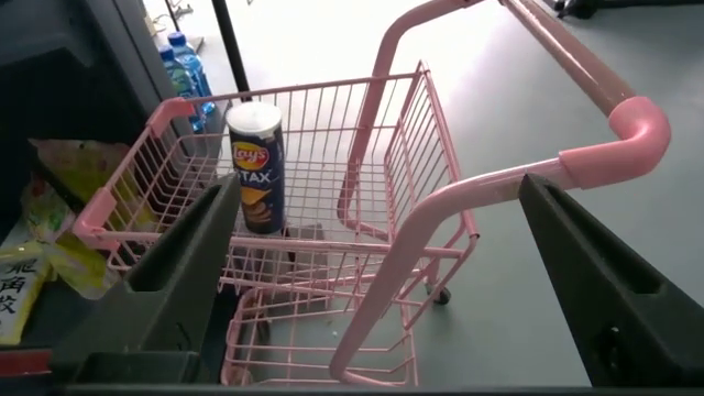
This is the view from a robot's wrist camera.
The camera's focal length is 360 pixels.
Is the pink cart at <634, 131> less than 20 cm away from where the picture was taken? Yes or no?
no
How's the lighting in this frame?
The floor at the top is bright and washed out, while the left side is quite dark.
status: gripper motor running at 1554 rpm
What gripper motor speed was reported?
The gripper motor was reported running at 1554 rpm.
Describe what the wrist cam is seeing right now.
A small wire shopping cart stands on a smooth floor with a Lay's Stax canister in its upper basket. To the left are some snack bags and plastic bottles with blue caps beside a dark structure. The dark gripper fingers reach in from the bottom left and right.
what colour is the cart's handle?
Pink
